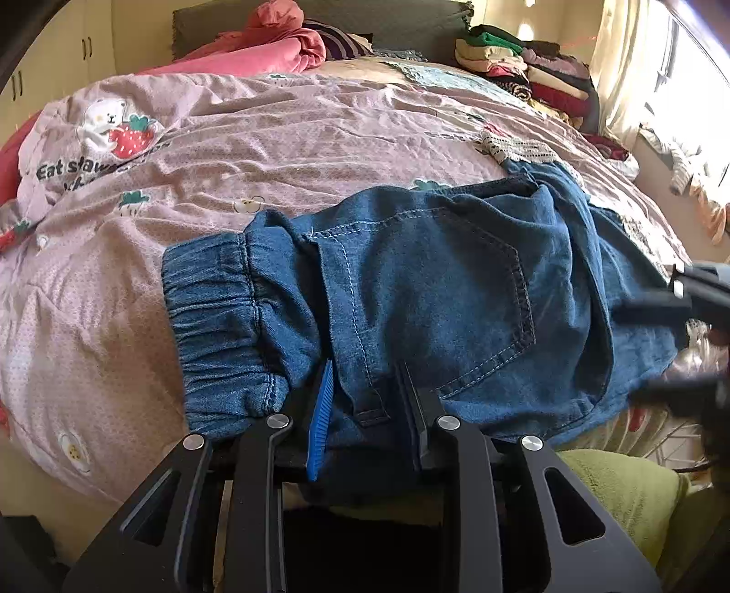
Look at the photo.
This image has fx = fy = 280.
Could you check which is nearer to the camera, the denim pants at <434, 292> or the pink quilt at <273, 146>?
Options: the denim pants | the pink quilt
the denim pants

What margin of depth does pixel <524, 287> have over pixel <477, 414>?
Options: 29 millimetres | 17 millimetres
29 millimetres

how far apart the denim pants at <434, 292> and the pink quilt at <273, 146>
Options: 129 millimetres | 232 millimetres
232 millimetres

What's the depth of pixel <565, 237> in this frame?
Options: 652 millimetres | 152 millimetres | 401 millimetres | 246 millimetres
152 millimetres

